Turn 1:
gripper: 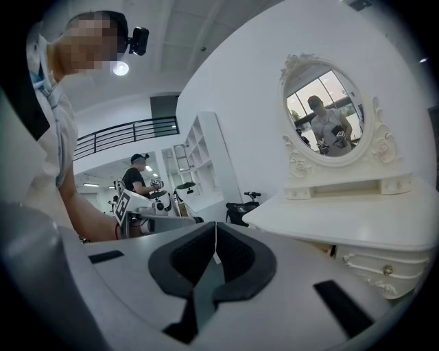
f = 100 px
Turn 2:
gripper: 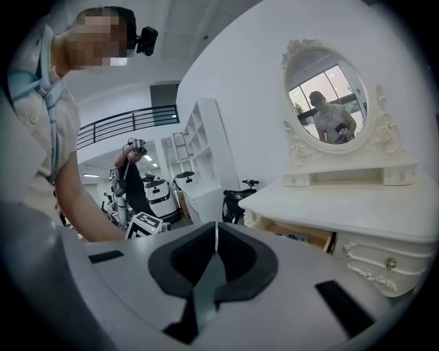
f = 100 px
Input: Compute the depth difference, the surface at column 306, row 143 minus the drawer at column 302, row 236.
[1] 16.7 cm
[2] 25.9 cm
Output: 1
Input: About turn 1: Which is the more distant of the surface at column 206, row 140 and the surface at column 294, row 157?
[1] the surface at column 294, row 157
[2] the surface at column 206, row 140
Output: 2
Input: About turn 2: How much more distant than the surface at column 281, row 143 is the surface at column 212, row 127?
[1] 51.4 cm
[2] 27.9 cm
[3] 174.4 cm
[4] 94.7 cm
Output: 1
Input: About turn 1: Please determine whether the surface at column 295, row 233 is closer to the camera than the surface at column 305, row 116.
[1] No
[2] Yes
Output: 2
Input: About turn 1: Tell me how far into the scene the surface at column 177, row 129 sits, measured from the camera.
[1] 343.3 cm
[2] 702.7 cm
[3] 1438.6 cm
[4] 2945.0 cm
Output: 1
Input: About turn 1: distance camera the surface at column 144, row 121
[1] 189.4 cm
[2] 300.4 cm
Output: 2
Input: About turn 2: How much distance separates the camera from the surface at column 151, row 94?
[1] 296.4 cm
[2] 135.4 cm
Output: 1
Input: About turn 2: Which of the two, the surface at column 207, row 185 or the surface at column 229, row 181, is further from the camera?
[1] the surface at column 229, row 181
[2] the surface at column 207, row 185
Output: 2
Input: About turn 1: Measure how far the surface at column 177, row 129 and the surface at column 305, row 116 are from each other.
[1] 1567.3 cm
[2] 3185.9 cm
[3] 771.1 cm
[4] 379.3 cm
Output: 4
